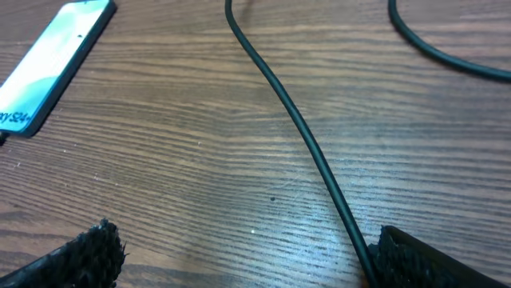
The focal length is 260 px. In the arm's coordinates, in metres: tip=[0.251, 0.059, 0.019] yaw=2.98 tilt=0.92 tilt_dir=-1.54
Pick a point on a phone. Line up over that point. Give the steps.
Phone: pixel (34, 86)
Where the gripper would land: (269, 246)
Error right in the image ≈ -0.206 m
Error up in the image ≈ 0.132 m
Image right, in the arm's axes = (cos(yaw), sin(yaw)) = (cos(2.98), sin(2.98)) = (-0.987, 0.161)
Image up, in the arm's axes = (-sin(yaw), cos(yaw)) = (-0.161, -0.987)
Move = error right × image right + error up × image up = -0.206 × (-0.987, 0.161) + 0.132 × (-0.161, -0.987) = (0.182, -0.163) m
New position = tip + move = (0.251, 0.059) + (0.182, -0.163) = (0.433, -0.104) m
Length of the move = √(0.182² + (-0.163)²) = 0.244 m
Lined up already (within 0.02 m)? 0.244 ≥ 0.02, so no
